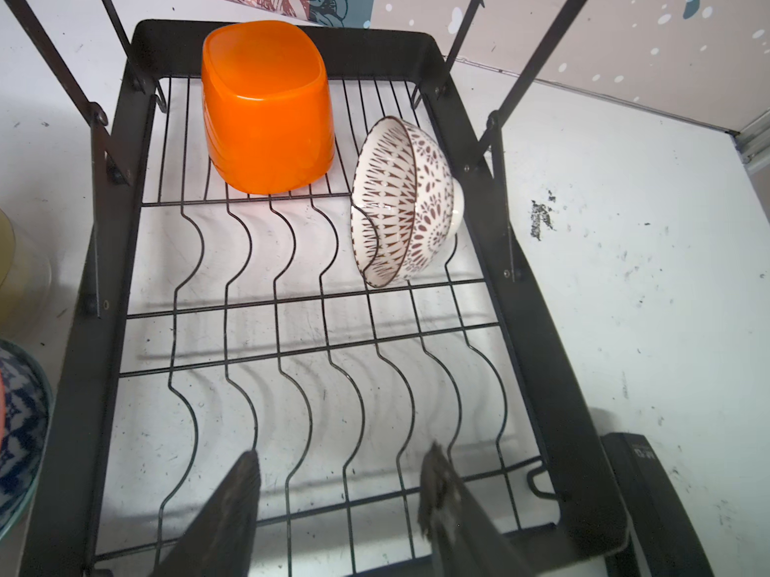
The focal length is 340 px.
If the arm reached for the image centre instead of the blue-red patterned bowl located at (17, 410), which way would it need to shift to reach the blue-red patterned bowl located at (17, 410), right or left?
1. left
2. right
1
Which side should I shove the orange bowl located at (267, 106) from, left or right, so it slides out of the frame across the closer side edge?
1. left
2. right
2
